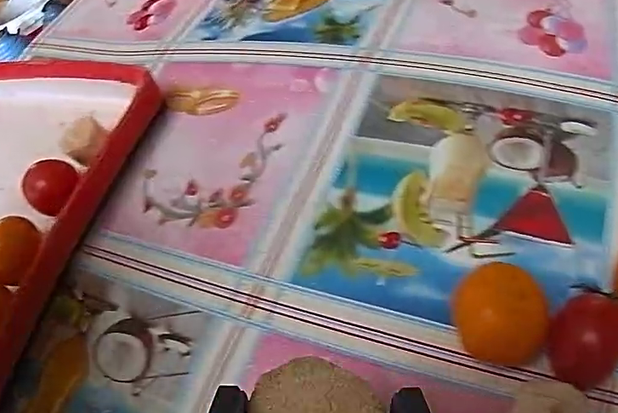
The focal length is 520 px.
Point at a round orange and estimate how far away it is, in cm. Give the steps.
Position in the image: (497, 301)
Endpoints: (500, 262), (500, 364)
Apparent span = 364 − 262 = 102 px
Physical span ≈ 3.4 cm
Distance = focal length × physical span ÷ apparent span = 520 × 3.4 ÷ 102 = 17.3 cm
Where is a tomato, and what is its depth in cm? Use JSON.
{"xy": [587, 335], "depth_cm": 15.1}
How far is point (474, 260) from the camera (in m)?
0.20
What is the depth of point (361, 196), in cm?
22.9
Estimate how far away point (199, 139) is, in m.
0.27
